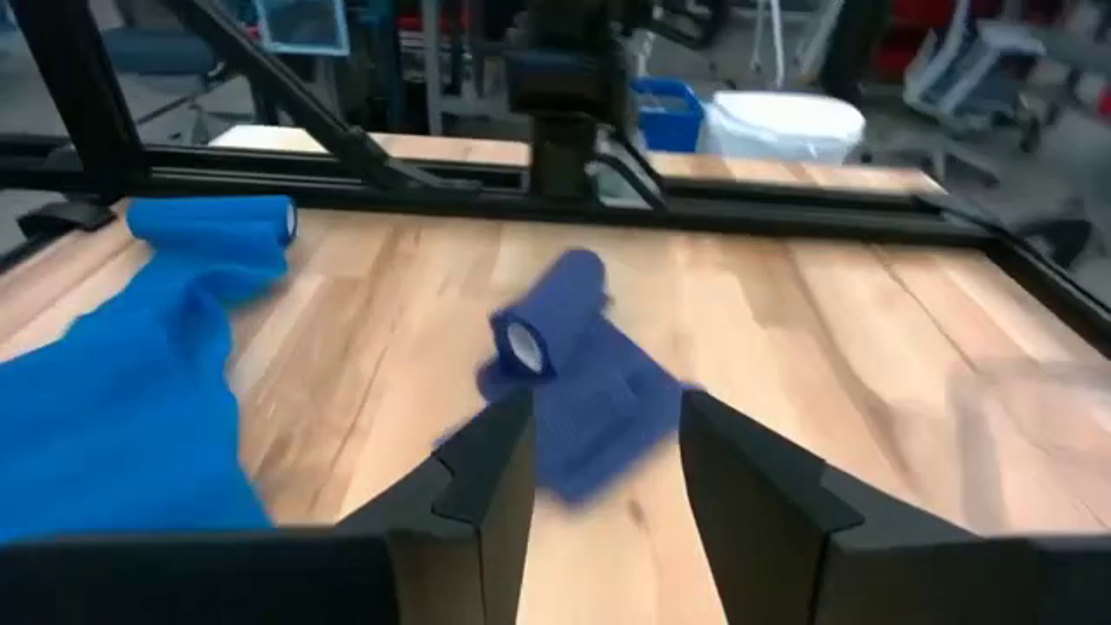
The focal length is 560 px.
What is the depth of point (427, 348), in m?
0.328
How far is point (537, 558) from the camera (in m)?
0.227
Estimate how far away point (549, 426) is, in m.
0.276
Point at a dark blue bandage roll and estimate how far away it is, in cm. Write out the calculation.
Pixel: (542, 323)
Edges: (531, 291), (579, 346)
Apparent size = sqrt((579 - 531)^2 + (346 - 291)^2) = 73 px
Real size ≈ 4.1 cm
Distance = focal length * real size / apparent size = 560 * 4.1 / 73 = 31.5 cm
